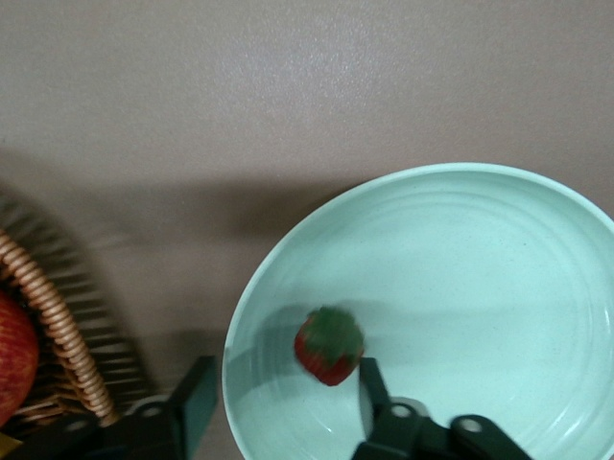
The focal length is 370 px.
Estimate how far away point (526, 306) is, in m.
0.183
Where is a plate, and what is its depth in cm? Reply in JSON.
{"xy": [460, 278], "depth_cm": 17.9}
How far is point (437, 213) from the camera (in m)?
0.169
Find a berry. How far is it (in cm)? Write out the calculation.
Location: (329, 345)
Opposite edges: (308, 370), (352, 315)
Span in pixels = sqrt((352 - 308)^2 + (370 - 315)^2) = 70 px
Real span ≈ 3.3 cm
Distance = focal length * real span / span in pixels = 370 * 3.3 / 70 = 17.4 cm
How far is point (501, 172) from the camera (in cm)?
14.5
